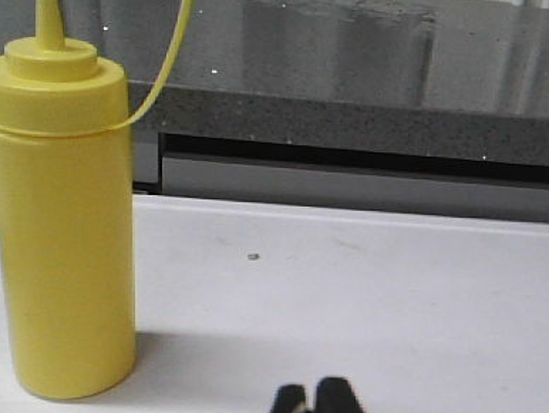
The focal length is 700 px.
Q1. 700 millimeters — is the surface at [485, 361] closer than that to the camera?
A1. Yes

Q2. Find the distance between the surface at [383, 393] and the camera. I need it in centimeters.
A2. 38.4 centimeters.

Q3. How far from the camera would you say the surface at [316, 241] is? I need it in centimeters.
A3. Maybe 53.5 centimeters.

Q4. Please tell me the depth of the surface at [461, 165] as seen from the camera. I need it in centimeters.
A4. It's about 59.5 centimeters away.

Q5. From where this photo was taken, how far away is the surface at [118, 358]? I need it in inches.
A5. Estimated at 14.5 inches.

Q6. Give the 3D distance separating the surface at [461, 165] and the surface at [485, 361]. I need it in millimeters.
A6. 223 millimeters

